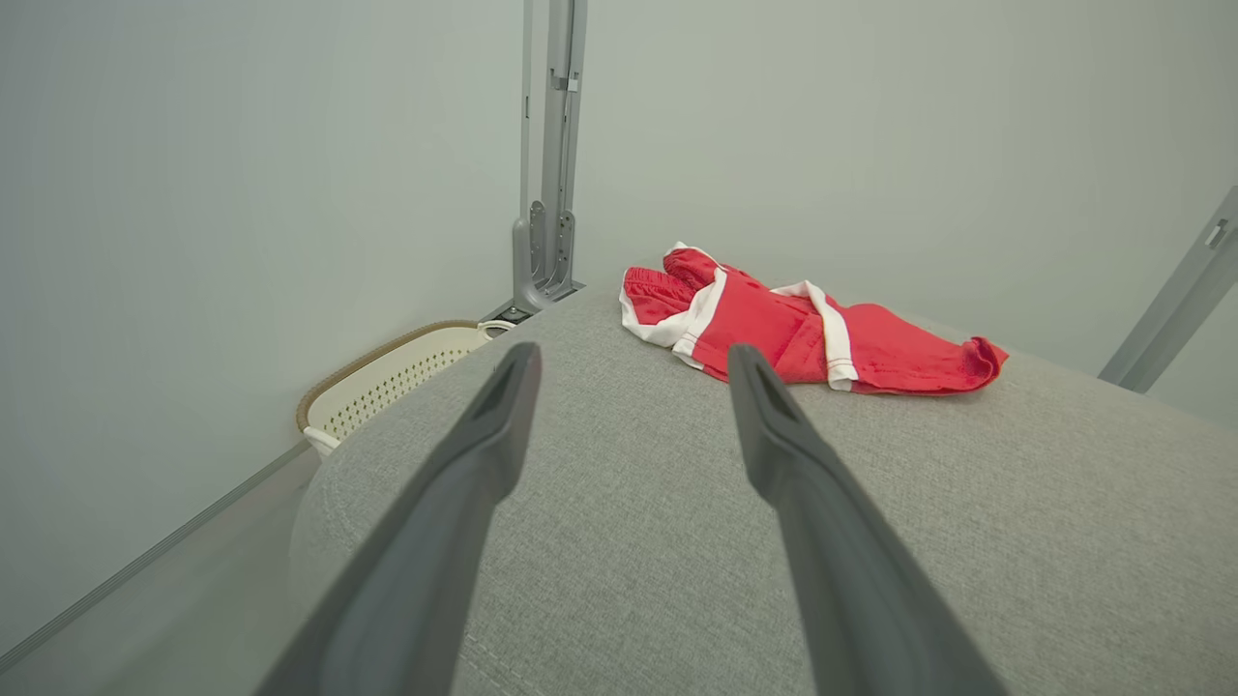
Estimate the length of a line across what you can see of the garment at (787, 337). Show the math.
Physical size ≈ 25.9 cm
Edge pixels: (621, 287), (963, 391)
Size in pixels = √((963 - 621)² + (391 - 287)²) = 357 px
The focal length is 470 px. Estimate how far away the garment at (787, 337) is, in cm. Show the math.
Depth = focal length × physical size / size in pixels = 470 × 25.9 / 357 = 34.1 cm
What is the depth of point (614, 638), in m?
0.177
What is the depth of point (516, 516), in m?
0.217
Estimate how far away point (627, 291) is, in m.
0.394
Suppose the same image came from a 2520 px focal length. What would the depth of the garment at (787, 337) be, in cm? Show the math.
Depth = focal length × physical size / size in pixels = 2520 × 25.9 / 357 = 182.8 cm
